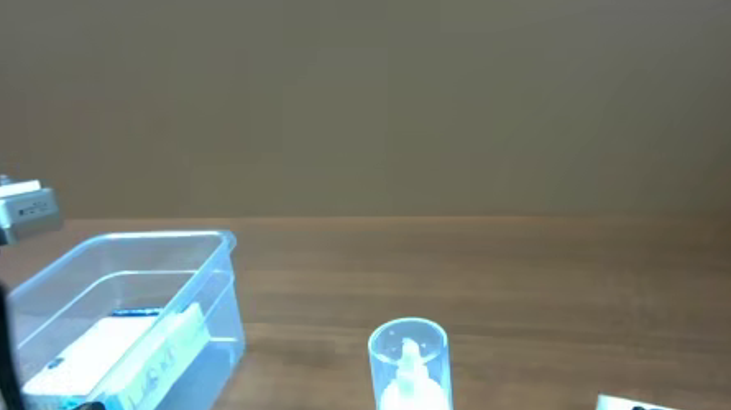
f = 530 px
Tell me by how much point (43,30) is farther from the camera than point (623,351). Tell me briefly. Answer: About 28.4 centimetres.
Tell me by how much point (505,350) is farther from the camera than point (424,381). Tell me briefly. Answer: About 19.8 centimetres.
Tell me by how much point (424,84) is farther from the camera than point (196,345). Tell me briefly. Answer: About 21.8 centimetres.
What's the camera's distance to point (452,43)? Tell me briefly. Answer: Close to 53.6 centimetres.
